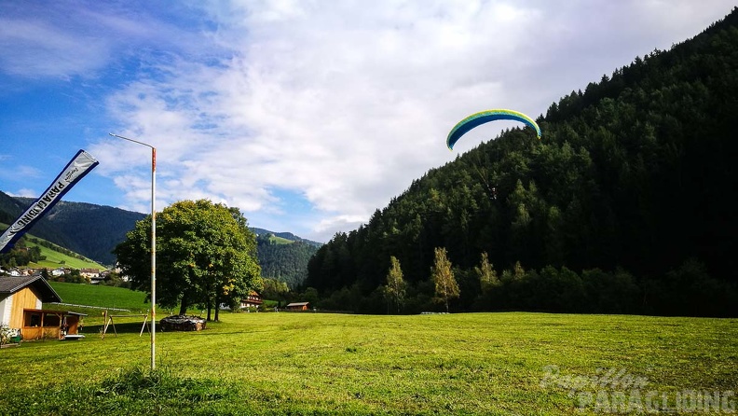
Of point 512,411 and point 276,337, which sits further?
point 276,337

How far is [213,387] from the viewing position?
1245cm

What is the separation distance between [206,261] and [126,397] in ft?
107

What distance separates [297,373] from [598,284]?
52261 mm

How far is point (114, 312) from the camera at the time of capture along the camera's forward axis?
231 ft

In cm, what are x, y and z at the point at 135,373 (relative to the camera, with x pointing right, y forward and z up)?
(-714, 1273, -506)

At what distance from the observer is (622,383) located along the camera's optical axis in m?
12.7

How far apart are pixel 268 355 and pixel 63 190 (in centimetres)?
1213

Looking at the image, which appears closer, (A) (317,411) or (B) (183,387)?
(A) (317,411)

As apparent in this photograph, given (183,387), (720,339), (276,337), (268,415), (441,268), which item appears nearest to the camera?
(268,415)

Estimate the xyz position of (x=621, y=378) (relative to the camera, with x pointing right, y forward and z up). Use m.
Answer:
(8.15, 13.41, -5.48)

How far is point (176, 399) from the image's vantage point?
11.2 metres

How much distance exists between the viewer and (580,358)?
56.5 feet

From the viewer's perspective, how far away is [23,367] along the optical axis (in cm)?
1897

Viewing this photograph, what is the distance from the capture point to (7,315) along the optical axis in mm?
33562

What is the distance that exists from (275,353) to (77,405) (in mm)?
11762

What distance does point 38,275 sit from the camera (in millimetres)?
36938

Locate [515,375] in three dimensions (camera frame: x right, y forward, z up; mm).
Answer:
(5086, 14422, -5796)

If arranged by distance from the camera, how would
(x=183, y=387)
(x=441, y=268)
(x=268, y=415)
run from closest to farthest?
(x=268, y=415)
(x=183, y=387)
(x=441, y=268)

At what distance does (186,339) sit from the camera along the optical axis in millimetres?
32125

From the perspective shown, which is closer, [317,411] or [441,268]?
[317,411]

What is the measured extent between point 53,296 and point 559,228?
77772 millimetres

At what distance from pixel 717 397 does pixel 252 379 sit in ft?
45.5
